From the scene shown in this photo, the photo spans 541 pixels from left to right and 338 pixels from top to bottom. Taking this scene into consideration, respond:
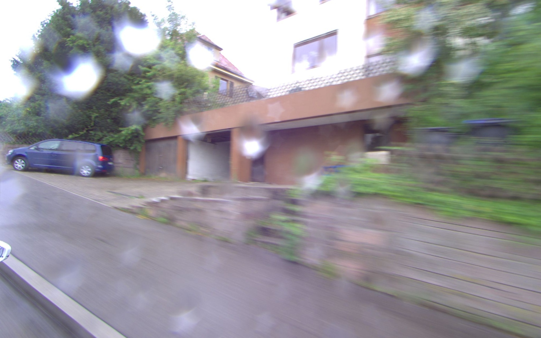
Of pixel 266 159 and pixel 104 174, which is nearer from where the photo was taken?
pixel 266 159

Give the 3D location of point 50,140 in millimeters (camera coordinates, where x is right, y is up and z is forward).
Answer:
(-11946, 1885, 14974)

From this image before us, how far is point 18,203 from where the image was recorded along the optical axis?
641 centimetres

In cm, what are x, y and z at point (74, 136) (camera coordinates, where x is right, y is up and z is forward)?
(-941, 185, 1327)

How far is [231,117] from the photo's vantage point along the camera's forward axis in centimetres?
1167

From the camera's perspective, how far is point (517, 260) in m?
2.85

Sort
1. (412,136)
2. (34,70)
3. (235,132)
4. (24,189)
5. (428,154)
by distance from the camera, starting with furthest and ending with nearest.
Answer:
1. (34,70)
2. (235,132)
3. (24,189)
4. (412,136)
5. (428,154)

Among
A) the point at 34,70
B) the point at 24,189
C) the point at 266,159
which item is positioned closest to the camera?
the point at 24,189

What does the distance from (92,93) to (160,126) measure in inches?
139

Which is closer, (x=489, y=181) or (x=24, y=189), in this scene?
(x=489, y=181)

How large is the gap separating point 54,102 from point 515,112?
17340mm

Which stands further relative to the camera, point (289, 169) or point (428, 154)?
point (289, 169)

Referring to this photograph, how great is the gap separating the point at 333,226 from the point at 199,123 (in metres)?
10.3

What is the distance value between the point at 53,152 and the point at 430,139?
15.1 meters

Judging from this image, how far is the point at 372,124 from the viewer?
1006 cm

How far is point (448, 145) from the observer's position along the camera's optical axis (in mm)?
3872

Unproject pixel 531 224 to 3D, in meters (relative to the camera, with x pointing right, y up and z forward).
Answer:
(2.62, -0.46, 2.80)

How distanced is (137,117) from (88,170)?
378 cm

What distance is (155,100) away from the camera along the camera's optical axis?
14.5 m

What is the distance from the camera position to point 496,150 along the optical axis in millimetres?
3307

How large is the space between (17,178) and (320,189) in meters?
11.9

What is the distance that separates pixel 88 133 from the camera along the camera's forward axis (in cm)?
1496

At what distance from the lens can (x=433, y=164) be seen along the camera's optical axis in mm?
3398
